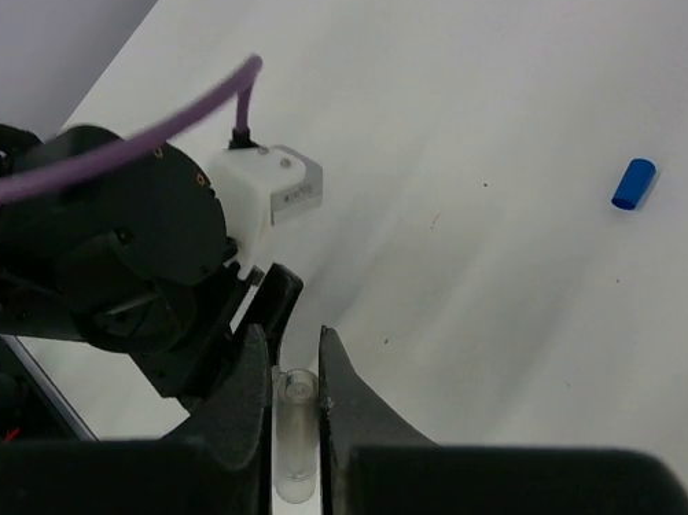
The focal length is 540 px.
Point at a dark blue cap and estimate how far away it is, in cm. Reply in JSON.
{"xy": [636, 179], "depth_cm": 33.9}
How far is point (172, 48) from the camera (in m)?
0.653
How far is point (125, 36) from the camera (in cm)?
76.3
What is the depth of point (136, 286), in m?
0.191
